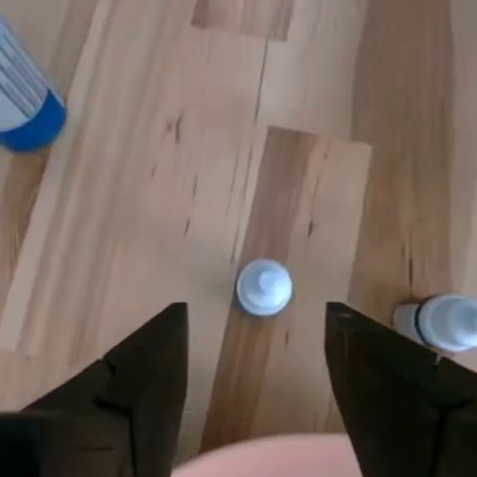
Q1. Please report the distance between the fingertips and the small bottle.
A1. 1.9 centimetres, roughly.

